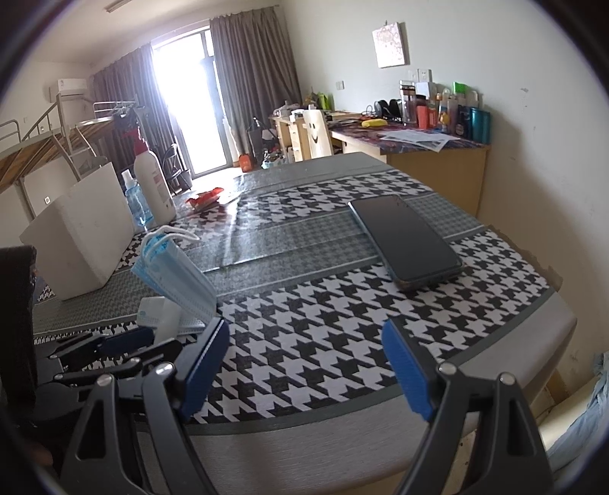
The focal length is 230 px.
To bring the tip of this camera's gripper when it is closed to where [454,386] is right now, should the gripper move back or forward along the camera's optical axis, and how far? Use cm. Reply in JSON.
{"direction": "back", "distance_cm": 7.1}

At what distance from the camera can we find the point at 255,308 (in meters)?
0.20

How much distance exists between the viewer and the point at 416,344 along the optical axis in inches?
3.42

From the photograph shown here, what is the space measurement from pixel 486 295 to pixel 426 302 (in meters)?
0.07

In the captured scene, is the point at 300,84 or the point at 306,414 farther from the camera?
the point at 300,84

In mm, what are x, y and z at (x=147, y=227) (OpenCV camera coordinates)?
(-326, -67, 401)

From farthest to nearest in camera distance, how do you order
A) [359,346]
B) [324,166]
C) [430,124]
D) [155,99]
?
[155,99]
[430,124]
[324,166]
[359,346]

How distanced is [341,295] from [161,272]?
5.72 inches

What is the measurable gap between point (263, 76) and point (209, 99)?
36.72 inches

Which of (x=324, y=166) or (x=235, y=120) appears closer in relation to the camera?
(x=324, y=166)

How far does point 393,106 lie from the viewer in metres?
0.97

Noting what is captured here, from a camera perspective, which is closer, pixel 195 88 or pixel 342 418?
pixel 342 418

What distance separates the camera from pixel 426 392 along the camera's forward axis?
0.203 feet

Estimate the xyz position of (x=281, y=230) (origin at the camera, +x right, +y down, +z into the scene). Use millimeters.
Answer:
(-30, -37, 295)

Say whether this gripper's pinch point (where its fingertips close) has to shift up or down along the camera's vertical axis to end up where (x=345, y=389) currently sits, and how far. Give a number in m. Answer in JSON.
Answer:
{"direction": "down", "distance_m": 0.048}

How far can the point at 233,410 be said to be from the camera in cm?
12.8

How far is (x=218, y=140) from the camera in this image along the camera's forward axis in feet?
10.81

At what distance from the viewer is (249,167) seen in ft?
10.27

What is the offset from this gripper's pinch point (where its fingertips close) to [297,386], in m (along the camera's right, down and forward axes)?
(-0.007, 0.048, 0.010)

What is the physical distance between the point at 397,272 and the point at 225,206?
31.4cm

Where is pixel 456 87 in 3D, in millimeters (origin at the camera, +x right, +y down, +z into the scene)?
(662, -754, 640)

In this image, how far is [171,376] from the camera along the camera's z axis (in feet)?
0.22

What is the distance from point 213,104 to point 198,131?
1.702ft

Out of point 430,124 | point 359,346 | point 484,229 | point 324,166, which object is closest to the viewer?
point 359,346

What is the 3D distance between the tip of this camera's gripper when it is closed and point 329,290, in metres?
0.08

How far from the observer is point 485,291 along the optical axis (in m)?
0.17

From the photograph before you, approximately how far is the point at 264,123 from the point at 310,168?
10.613 feet
